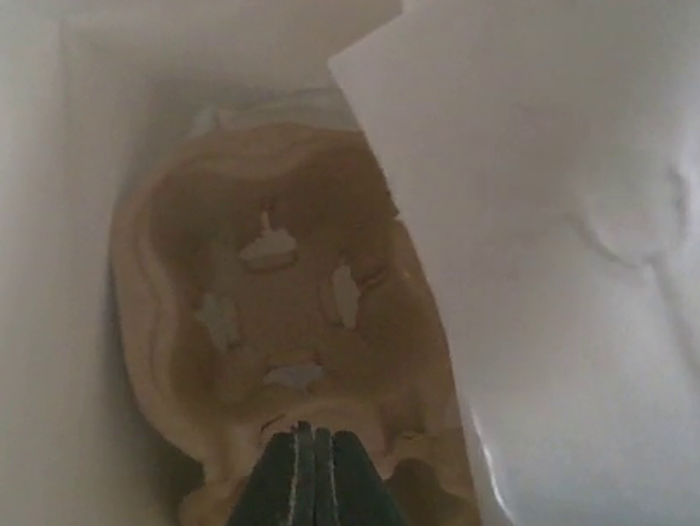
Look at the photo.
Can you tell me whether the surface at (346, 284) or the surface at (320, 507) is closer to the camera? The surface at (320, 507).
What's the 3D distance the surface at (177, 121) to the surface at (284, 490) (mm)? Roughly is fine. 216 mm.
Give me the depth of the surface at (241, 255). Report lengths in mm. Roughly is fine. 234 mm.
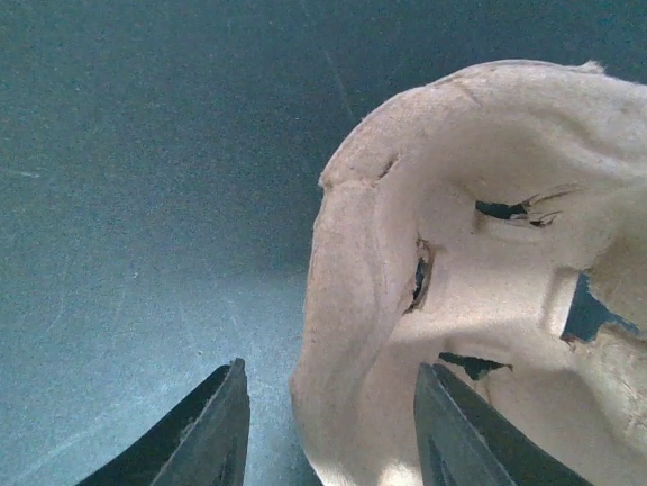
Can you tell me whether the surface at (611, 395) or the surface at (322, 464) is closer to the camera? The surface at (322, 464).
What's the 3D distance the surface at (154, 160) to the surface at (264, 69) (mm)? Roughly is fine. 43 mm.
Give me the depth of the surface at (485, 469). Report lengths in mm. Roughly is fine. 58 mm.
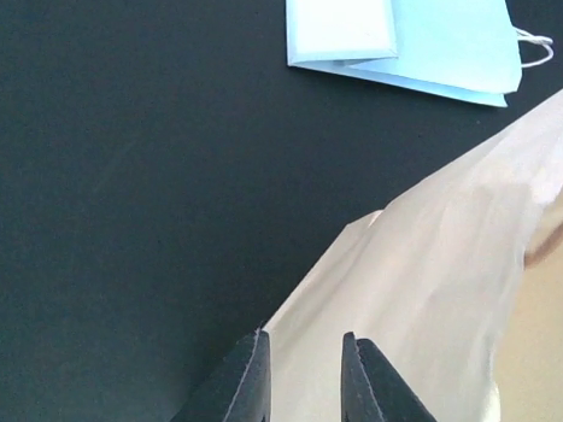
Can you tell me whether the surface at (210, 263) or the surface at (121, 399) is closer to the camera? The surface at (121, 399).
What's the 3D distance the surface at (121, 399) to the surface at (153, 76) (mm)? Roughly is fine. 264 mm.
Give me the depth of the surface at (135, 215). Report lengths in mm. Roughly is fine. 375 mm.
